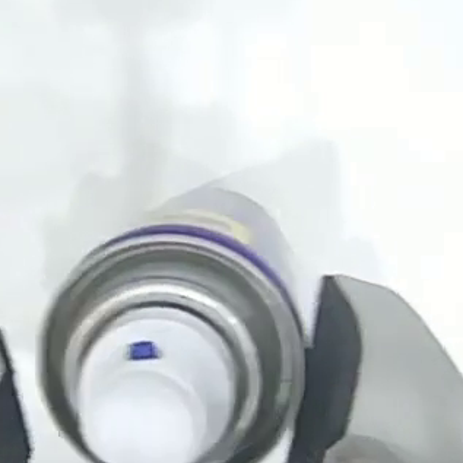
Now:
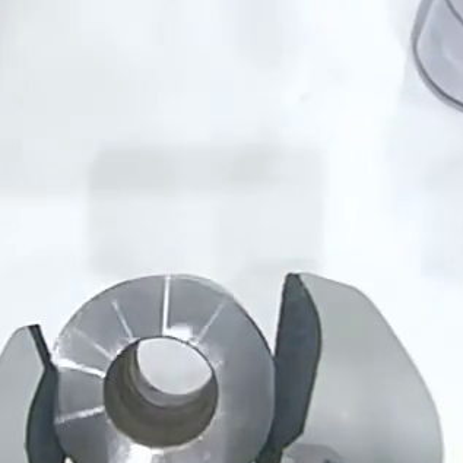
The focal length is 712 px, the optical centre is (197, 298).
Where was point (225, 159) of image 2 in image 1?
hidden
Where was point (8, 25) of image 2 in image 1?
out of view
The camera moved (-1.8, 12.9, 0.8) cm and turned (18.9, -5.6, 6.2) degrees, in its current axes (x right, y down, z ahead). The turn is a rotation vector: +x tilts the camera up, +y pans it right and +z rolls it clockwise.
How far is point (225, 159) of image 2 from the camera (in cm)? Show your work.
In image 1: hidden, so can't triangulate
Estimated depth ≈ 20.7 cm
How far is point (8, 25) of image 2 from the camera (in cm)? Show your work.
In image 1: out of view, so can't triangulate
Estimated depth ≈ 22.1 cm
